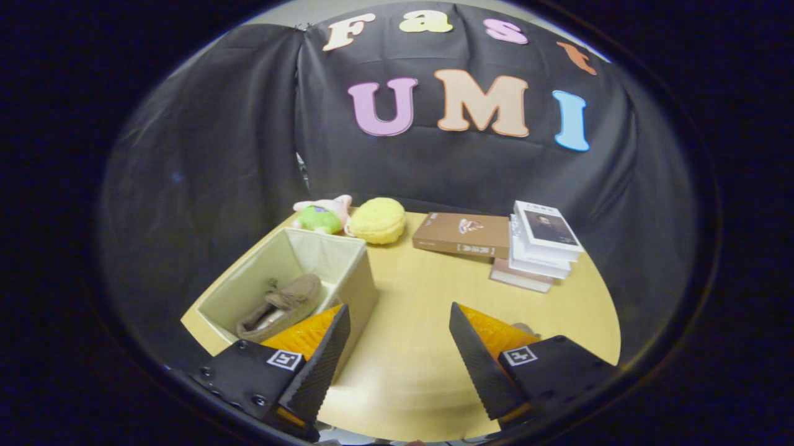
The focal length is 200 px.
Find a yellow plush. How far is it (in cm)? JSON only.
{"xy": [376, 225], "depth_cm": 55.2}
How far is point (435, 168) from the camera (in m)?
0.804
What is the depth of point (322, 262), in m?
0.398
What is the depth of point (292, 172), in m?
0.867
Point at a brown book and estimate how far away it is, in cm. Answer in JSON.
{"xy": [467, 234], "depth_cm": 53.9}
